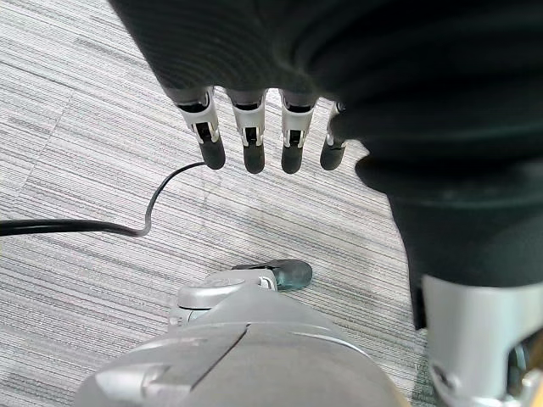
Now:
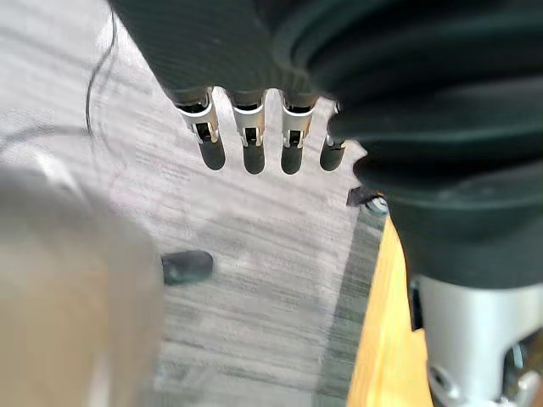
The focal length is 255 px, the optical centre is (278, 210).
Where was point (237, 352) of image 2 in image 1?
hidden
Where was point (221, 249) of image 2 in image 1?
[318, 257]
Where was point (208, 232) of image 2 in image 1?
[305, 241]
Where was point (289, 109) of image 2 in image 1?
on the gripper
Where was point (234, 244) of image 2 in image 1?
[329, 252]
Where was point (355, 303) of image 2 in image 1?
hidden
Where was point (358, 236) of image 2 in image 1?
hidden
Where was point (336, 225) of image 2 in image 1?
hidden
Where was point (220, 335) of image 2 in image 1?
hidden
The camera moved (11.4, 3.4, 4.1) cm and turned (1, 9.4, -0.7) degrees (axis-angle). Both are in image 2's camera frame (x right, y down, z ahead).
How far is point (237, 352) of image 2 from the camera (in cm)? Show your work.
Match in image 1: hidden, so can't triangulate
Estimated depth ≈ 52.5 cm
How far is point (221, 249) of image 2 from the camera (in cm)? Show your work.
Match in image 1: (318, 257)
Lens distortion: small
Without the rotation = (318, 257) rotated by (-1, -9.4, 0.7) degrees = (275, 261)
Parallax in x = 275 - 221 = 54 px
Pixels from centre = 275 - 278 = -3 px
Depth = (focal length × move right - pixels from centre × move ahead) / parallax = (255 × 11.4 - (-3) × 4.1) / 54 = (2907 - (-12.3)) / 54 = 2919.3 / 54 = 54.1 cm
